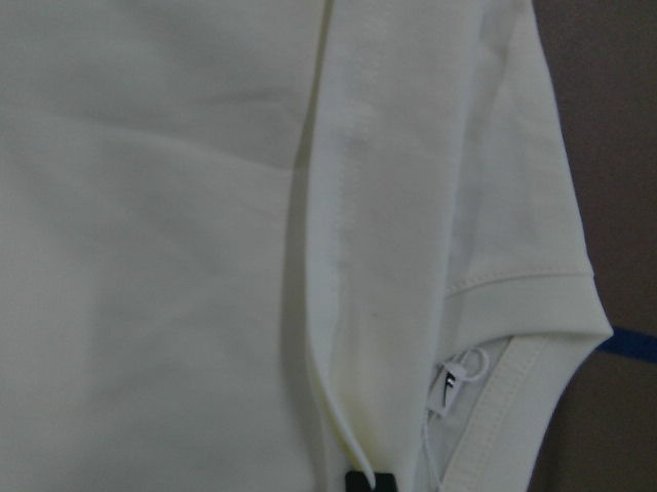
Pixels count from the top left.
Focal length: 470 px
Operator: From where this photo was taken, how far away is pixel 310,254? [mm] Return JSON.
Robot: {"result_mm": 164}
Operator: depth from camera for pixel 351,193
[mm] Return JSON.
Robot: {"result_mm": 168}
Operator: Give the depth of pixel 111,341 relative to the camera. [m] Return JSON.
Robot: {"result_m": 0.161}
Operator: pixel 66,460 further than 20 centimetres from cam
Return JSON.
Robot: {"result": false}
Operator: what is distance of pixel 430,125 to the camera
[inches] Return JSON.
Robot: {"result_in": 6.7}
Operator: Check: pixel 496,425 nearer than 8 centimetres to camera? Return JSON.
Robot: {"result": false}
